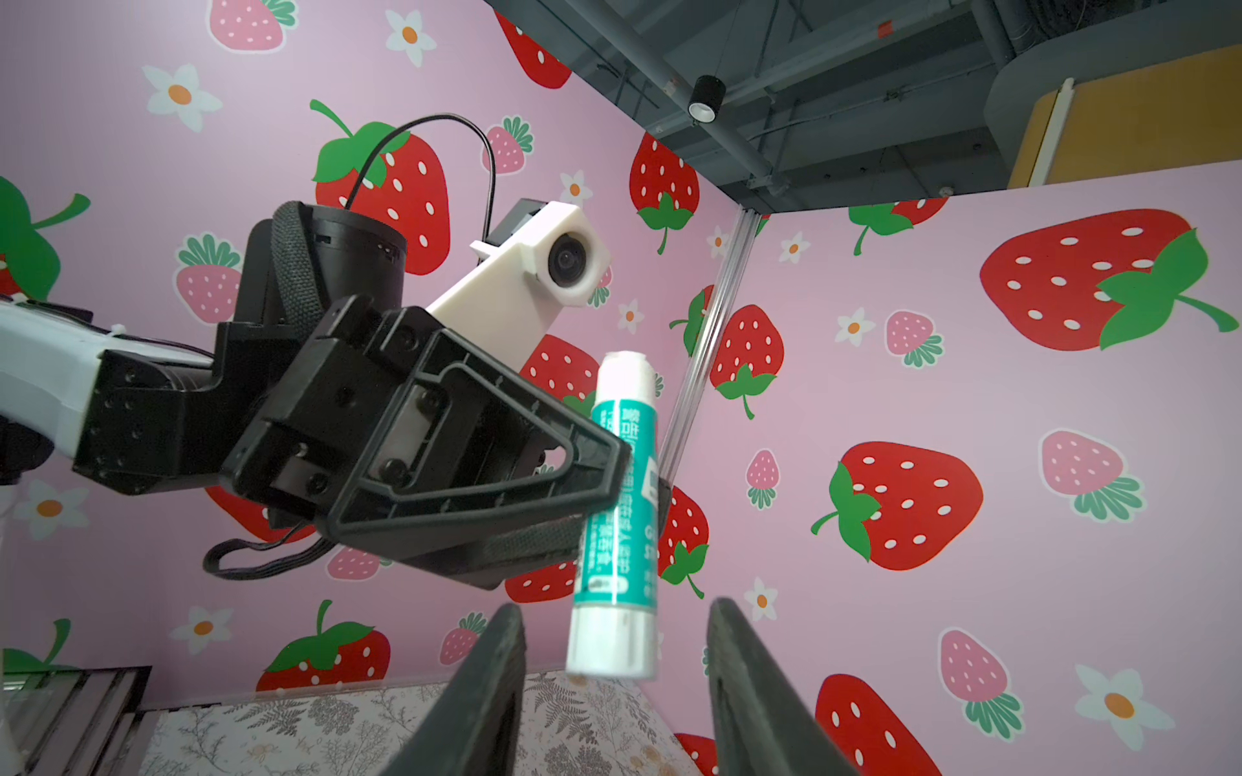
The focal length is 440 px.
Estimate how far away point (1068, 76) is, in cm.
143.2
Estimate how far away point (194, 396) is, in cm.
17.6
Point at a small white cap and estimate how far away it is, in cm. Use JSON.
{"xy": [614, 645], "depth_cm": 9.0}
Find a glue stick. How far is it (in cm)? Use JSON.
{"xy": [614, 586], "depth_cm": 9.5}
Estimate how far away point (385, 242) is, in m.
0.20
